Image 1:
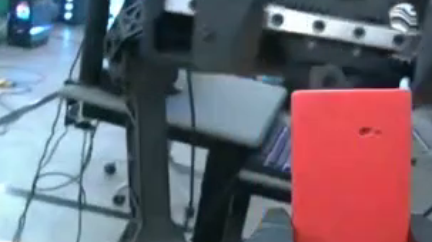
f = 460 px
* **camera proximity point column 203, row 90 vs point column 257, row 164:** Point column 257, row 164.
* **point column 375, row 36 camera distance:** 22.0 centimetres.
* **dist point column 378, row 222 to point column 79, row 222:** 249.7 centimetres.
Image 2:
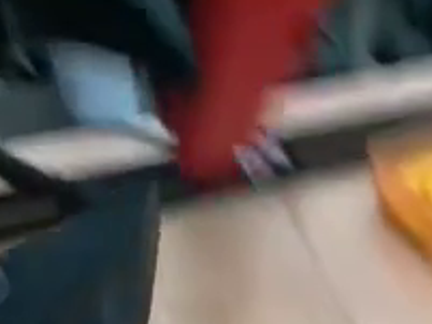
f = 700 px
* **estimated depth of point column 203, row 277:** 65.3 centimetres.
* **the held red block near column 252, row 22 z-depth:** 16.6 centimetres.
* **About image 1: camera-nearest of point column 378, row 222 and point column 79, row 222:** Point column 378, row 222.
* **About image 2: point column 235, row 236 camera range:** 69.7 centimetres.
